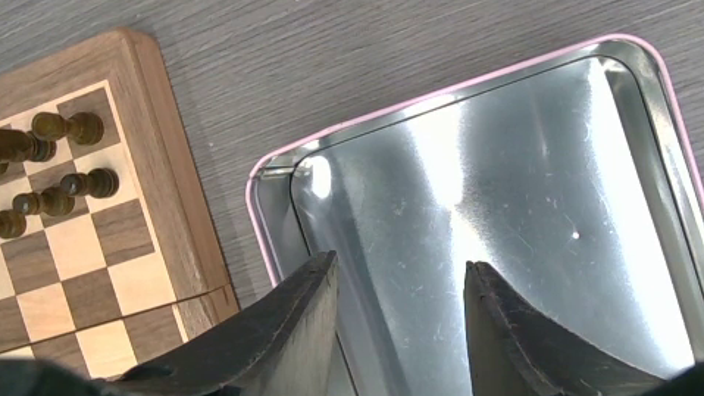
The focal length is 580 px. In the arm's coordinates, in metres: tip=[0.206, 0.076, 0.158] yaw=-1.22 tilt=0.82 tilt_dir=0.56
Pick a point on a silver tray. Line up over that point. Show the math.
Silver tray: at (546, 167)
Where the gripper would land: (465, 218)
Gap right in the picture: about 0.039 m
Gap up in the picture: about 0.026 m
Picture right, in the arm's axes = (cos(yaw), sin(yaw)) = (cos(-1.22), sin(-1.22)) = (0.344, -0.939)
Picture up, in the arm's axes = (-sin(yaw), cos(yaw)) = (0.939, 0.344)
Move = gap right * picture right + gap up * picture up = 0.039 * (0.344, -0.939) + 0.026 * (0.939, 0.344) = (0.038, -0.028) m
New position = tip + move = (0.206, 0.076) + (0.038, -0.028) = (0.244, 0.048) m
Distance to move = sqrt(0.038^2 + (-0.028)^2) = 0.047 m
Lined up before the move (within 0.02 m)? 0.047 >= 0.02, so no
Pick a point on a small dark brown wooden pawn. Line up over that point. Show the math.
Small dark brown wooden pawn: at (52, 202)
Where the gripper would land: (465, 218)
Gap right in the picture: about -0.212 m
Gap up in the picture: about 0.005 m
Picture right, in the arm's axes = (cos(yaw), sin(yaw)) = (cos(-1.22), sin(-1.22)) = (0.344, -0.939)
Picture up, in the arm's axes = (-sin(yaw), cos(yaw)) = (0.939, 0.344)
Move = gap right * picture right + gap up * picture up = -0.212 * (0.344, -0.939) + 0.005 * (0.939, 0.344) = (-0.068, 0.201) m
New position = tip + move = (0.206, 0.076) + (-0.068, 0.201) = (0.138, 0.277) m
Distance to move = sqrt((-0.068)^2 + 0.201^2) = 0.212 m
Lined up before the move (within 0.02 m)? 0.212 >= 0.02, so no
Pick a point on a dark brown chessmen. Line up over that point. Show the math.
Dark brown chessmen: at (81, 128)
Where the gripper would land: (465, 218)
Gap right in the picture: about -0.192 m
Gap up in the picture: about 0.044 m
Picture right, in the arm's axes = (cos(yaw), sin(yaw)) = (cos(-1.22), sin(-1.22)) = (0.344, -0.939)
Picture up, in the arm's axes = (-sin(yaw), cos(yaw)) = (0.939, 0.344)
Move = gap right * picture right + gap up * picture up = -0.192 * (0.344, -0.939) + 0.044 * (0.939, 0.344) = (-0.025, 0.195) m
New position = tip + move = (0.206, 0.076) + (-0.025, 0.195) = (0.181, 0.271) m
Distance to move = sqrt((-0.025)^2 + 0.195^2) = 0.197 m
Lined up before the move (within 0.02 m)? 0.197 >= 0.02, so no
